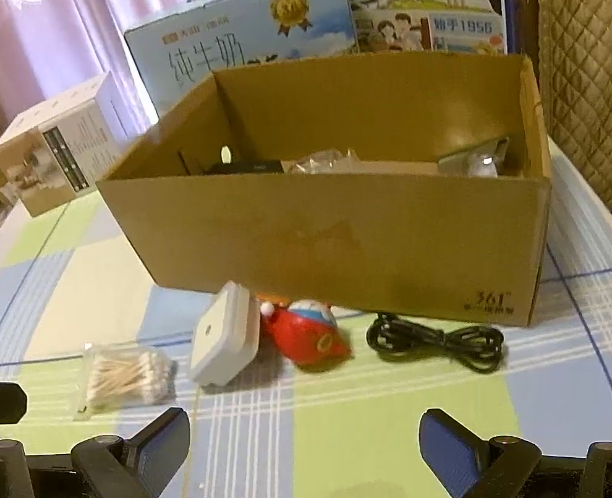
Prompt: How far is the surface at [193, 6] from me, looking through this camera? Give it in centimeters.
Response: Depth: 50.7 centimeters.

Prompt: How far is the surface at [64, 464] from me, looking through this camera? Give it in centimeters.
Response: Depth: 7.8 centimeters.

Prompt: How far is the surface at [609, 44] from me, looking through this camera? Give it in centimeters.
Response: Depth: 55.5 centimeters.

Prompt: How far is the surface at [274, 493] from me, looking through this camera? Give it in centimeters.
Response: Depth: 26.0 centimeters.

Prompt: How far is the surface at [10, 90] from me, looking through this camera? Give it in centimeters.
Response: Depth: 142.5 centimeters.

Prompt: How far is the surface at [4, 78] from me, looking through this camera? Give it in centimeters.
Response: Depth: 139.1 centimeters.

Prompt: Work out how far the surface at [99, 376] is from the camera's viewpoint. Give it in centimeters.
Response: Roughly 35.0 centimeters from the viewpoint.

